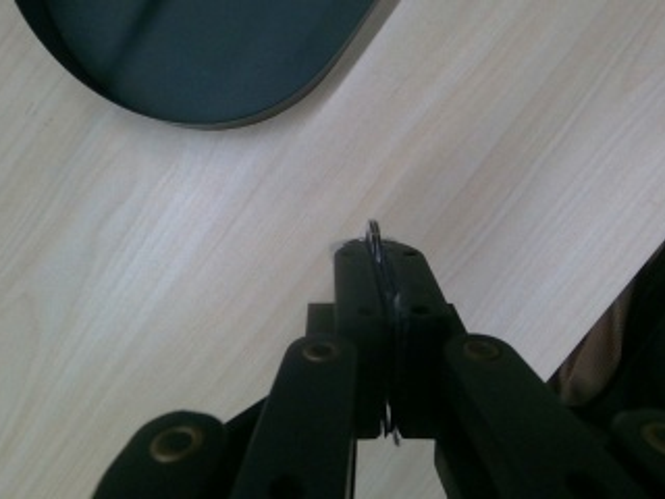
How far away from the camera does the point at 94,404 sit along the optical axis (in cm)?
24.1

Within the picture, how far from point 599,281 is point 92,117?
0.904 ft

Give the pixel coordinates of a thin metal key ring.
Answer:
(375, 238)

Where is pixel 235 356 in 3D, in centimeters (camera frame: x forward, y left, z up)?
(24.0, 5.2, -5.7)

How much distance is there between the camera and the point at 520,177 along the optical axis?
235 millimetres

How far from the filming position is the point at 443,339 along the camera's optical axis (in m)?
0.082

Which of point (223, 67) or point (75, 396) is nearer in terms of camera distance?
point (223, 67)

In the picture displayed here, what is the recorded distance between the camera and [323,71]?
0.700 ft

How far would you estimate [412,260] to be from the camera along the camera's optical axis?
0.373 feet

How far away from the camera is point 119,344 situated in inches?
9.29

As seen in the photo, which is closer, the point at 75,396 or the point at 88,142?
the point at 88,142

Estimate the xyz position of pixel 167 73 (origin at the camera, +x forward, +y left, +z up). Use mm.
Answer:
(216, 79, 84)

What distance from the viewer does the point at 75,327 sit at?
0.234m

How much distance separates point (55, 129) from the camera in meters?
0.216

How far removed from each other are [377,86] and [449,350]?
0.179m

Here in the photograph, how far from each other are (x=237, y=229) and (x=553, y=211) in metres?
0.166

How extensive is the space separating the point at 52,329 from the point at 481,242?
229 millimetres
